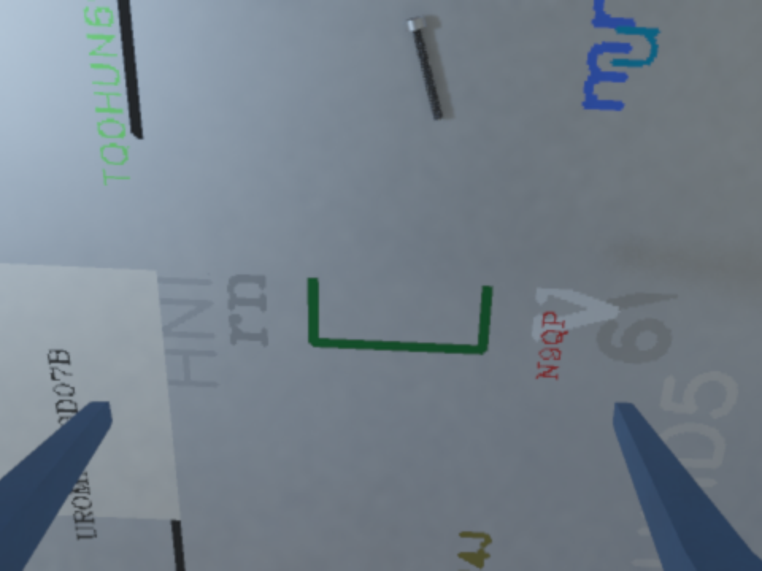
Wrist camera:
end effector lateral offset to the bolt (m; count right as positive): +0.009
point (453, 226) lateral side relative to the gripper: right
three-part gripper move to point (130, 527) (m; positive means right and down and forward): [-0.090, +0.111, +0.105]
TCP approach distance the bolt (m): 0.101
